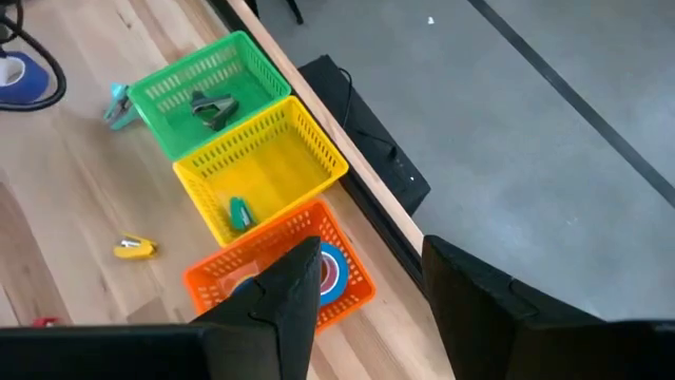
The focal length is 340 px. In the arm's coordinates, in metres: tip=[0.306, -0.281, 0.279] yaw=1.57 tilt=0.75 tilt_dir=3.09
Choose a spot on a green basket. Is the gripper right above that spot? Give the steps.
Green basket: at (228, 68)
Spot straight below the gripper: (344, 303)
Offset right in the image ≈ -0.151 m
Offset up in the image ≈ 0.289 m
Image right, in the arm's axes = (cos(yaw), sin(yaw)) = (cos(1.57), sin(1.57)) = (0.001, 1.000)
Image up, in the arm's axes = (-sin(yaw), cos(yaw)) = (-1.000, 0.001)
Move = offset right · image right + offset up · image up = -0.151 · (0.001, 1.000) + 0.289 · (-1.000, 0.001) = (-0.289, -0.151) m
Goal = tip + move = (0.306, -0.281) + (-0.289, -0.151) = (0.017, -0.432) m
Distance to move = √((-0.289)² + (-0.151)²) = 0.326 m
Lined up (within 0.02 m)? 0.326 ≥ 0.02, so no
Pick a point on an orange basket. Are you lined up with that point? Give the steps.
Orange basket: at (249, 254)
Spot straight below the gripper: (344, 303)
Offset right in the image ≈ -0.100 m
Offset up in the image ≈ 0.050 m
Image right, in the arm's axes = (cos(yaw), sin(yaw)) = (cos(1.57), sin(1.57)) = (0.001, 1.000)
Image up, in the arm's axes = (-sin(yaw), cos(yaw)) = (-1.000, 0.001)
Move = offset right · image right + offset up · image up = -0.100 · (0.001, 1.000) + 0.050 · (-1.000, 0.001) = (-0.050, -0.100) m
Goal = tip + move = (0.306, -0.281) + (-0.050, -0.100) = (0.256, -0.381) m
Distance to move = √((-0.050)² + (-0.100)²) = 0.112 m
Lined up (within 0.02 m)? 0.112 ≥ 0.02, so no
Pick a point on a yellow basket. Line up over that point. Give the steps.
Yellow basket: at (272, 163)
Spot straight below the gripper: (344, 303)
Offset right in the image ≈ -0.087 m
Offset up in the image ≈ 0.166 m
Image right, in the arm's axes = (cos(yaw), sin(yaw)) = (cos(1.57), sin(1.57)) = (0.001, 1.000)
Image up, in the arm's axes = (-sin(yaw), cos(yaw)) = (-1.000, 0.001)
Move = offset right · image right + offset up · image up = -0.087 · (0.001, 1.000) + 0.166 · (-1.000, 0.001) = (-0.166, -0.087) m
Goal = tip + move = (0.306, -0.281) + (-0.166, -0.087) = (0.140, -0.368) m
Distance to move = √((-0.166)² + (-0.087)²) = 0.187 m
Lined up already (within 0.02 m)? 0.187 ≥ 0.02, so no
